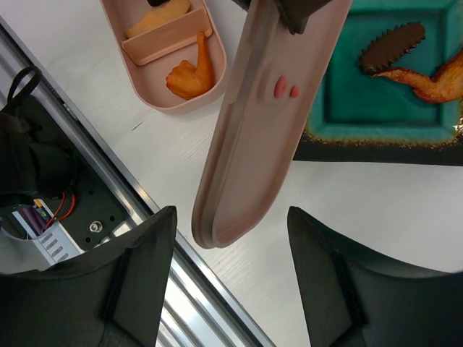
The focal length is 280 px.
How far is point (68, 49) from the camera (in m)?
0.343
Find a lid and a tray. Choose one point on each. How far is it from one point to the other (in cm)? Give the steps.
Lid: pixel (280, 66), depth ≈ 13.0 cm
Tray: pixel (148, 61), depth ≈ 32.2 cm
Offset across the image ≈ 14.4 cm
Depth offset = 32.2 − 13.0 = 19.2 cm
Distance = √(offset across the image² + depth offset²) = √(14.4² + 19.2²) = 24.0 cm
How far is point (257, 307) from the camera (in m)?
0.324
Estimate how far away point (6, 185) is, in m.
0.217
